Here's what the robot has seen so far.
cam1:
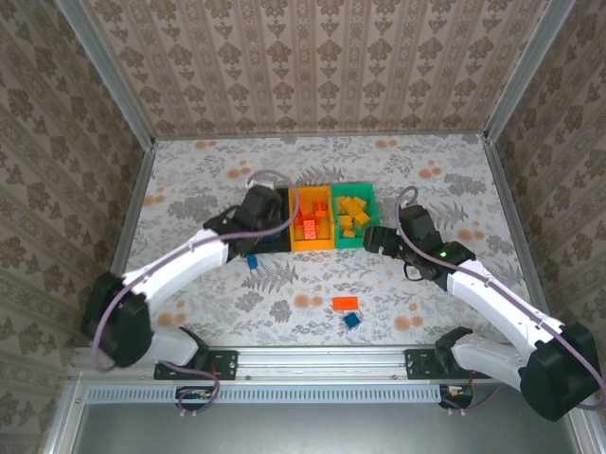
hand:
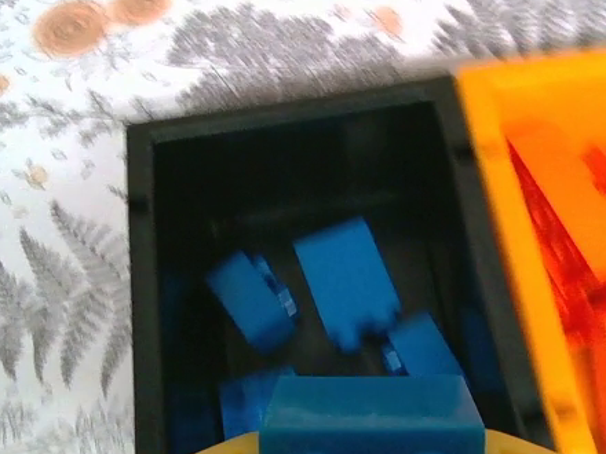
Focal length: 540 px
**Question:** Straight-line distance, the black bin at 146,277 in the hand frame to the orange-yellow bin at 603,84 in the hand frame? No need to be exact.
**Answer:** 18 centimetres

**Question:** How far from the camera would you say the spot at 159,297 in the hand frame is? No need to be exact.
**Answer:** 17 centimetres

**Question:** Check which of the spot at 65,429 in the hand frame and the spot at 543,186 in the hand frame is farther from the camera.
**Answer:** the spot at 65,429 in the hand frame

